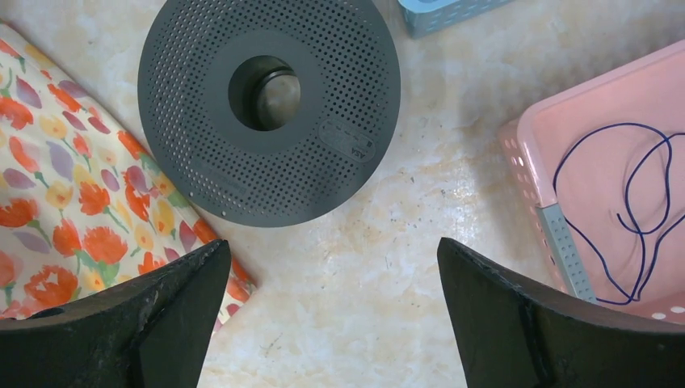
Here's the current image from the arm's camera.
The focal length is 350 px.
Of the pink basket at (525, 162) and the point at (81, 193), the one farther from the camera is the point at (81, 193).
The estimated depth of the point at (640, 301) from the camera is 30.2 centimeters.
Measured from the camera, the point at (275, 170) is 26.0 centimeters away.
The depth of the point at (206, 297) is 12.0 centimeters.
In this photo, of the point at (567, 123) and the point at (90, 266), the more distant one is the point at (90, 266).
